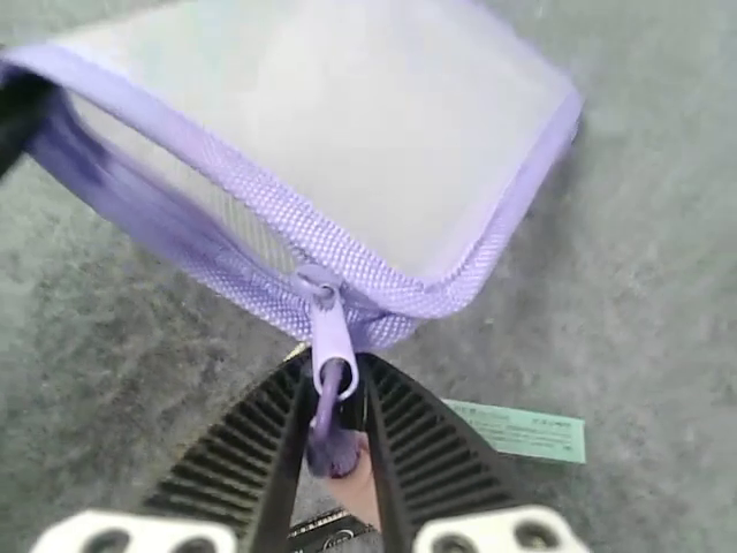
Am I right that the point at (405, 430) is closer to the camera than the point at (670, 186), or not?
yes
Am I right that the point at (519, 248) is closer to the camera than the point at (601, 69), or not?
yes
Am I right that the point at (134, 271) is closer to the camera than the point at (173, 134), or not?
no
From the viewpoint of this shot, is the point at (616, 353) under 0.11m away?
no
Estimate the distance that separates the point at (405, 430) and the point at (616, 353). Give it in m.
0.150m
